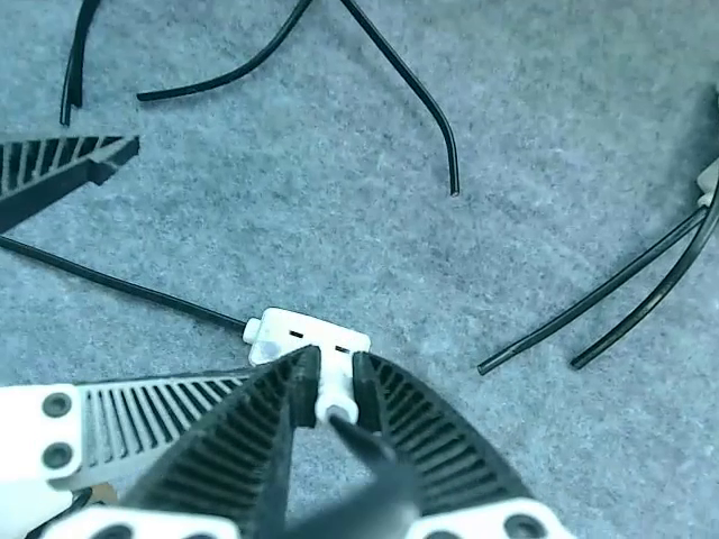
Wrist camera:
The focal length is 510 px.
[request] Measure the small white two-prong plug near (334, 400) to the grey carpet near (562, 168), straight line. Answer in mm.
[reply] ~191 mm.
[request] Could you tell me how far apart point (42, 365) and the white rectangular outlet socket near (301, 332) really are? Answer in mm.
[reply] ~137 mm.
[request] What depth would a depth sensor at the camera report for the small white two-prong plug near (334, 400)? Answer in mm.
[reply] ~116 mm.
